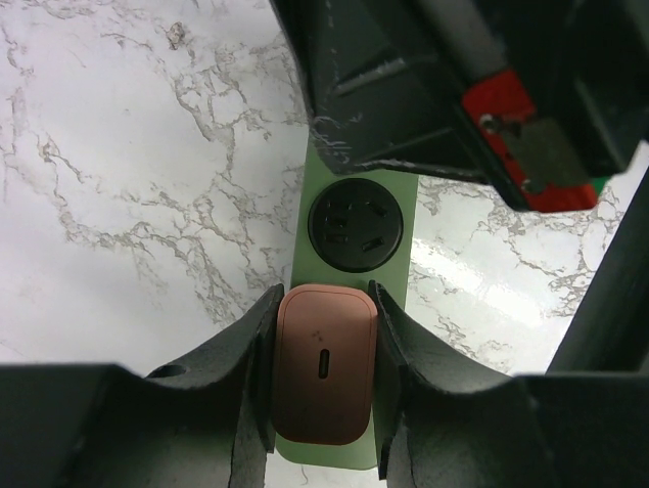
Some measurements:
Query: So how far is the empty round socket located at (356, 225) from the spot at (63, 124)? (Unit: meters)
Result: 0.144 m
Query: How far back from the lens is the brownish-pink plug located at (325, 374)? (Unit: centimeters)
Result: 11.0 cm
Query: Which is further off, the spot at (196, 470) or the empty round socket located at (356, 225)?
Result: the empty round socket located at (356, 225)
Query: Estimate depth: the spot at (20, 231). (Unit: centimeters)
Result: 18.2 cm
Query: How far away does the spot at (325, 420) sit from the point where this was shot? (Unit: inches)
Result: 4.3 in
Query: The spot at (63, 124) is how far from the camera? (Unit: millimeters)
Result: 185 mm
